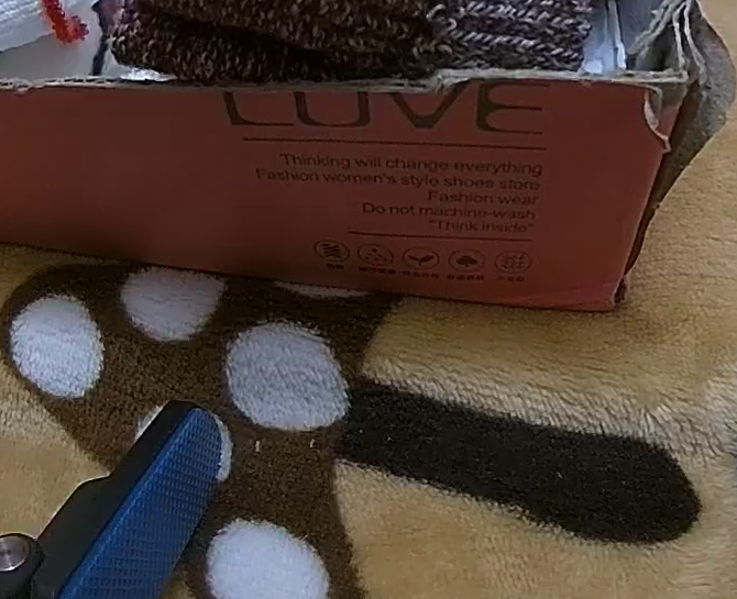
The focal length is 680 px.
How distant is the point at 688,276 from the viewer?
0.12 meters

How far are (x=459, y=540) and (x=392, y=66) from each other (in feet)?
0.23

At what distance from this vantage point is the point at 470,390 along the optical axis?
111 millimetres

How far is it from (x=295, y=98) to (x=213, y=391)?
0.177 feet

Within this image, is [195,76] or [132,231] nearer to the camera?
[195,76]

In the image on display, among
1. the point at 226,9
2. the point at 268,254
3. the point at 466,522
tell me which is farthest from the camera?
the point at 268,254

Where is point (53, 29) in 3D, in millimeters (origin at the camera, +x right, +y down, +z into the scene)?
(-67, -52, 120)

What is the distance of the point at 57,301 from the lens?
0.13 m

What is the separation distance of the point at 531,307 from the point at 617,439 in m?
0.03

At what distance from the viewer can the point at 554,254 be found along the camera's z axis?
0.353 feet

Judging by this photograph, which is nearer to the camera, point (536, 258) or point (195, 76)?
point (195, 76)

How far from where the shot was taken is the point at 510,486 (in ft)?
0.33

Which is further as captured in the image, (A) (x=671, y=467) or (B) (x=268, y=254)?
(B) (x=268, y=254)

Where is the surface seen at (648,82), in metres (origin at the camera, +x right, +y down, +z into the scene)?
(0.035, -0.027, 0.077)

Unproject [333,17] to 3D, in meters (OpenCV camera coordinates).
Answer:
(-0.005, -0.033, 0.074)

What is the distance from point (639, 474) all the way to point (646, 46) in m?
0.07

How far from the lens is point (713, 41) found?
0.08m

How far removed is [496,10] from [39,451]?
106mm

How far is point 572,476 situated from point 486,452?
14 mm

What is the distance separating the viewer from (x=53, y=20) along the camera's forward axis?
0.12 meters

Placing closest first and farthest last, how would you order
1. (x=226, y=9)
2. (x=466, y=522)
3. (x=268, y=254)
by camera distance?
(x=226, y=9), (x=466, y=522), (x=268, y=254)

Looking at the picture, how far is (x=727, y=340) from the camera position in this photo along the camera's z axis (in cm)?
11.0

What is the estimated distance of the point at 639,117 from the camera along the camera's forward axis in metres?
0.08
